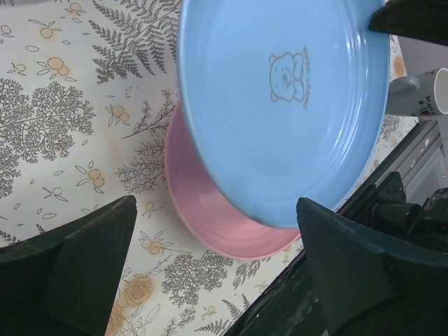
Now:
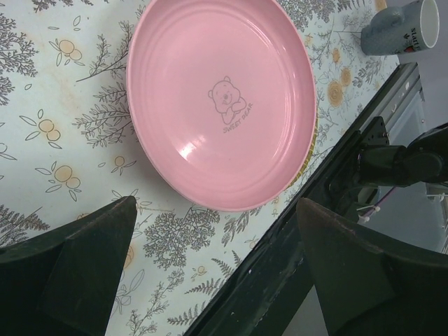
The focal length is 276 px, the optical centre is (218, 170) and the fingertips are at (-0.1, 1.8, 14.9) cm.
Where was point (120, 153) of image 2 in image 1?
[150, 199]
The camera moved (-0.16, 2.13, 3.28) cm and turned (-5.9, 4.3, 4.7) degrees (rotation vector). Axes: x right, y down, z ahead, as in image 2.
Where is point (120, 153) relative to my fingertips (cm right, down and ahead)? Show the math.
Same point in image 1: (150, 199)
Lens distortion: small
Without the rotation = (150, 199) rotated by (5.9, -4.3, -4.7) degrees = (130, 177)
Disparity in y = 177 - 153 = 24 px
Pixels from centre = 177 - 170 = 7 px
Depth = (focal length * move down - pixels from centre * move ahead) / disparity = (276 * 2.13 - 7 * 3.28) / 24 = (587.88 - 22.96) / 24 = 564.92 / 24 = 23.5 cm
Right of the camera = (x - centre x) * depth / focal length = (120 - 218) * 23.5 / 276 = -8.3 cm
Down from the camera = (y - centre y) * depth / focal length = (153 - 170) * 23.5 / 276 = -1.4 cm
Offset = (right, down, depth) - fingertips = (-8.3, -1.4, 23.5) - (-0.1, 1.8, 14.9) = (-8.2, -3.2, 8.6) cm
Between the fingers? no
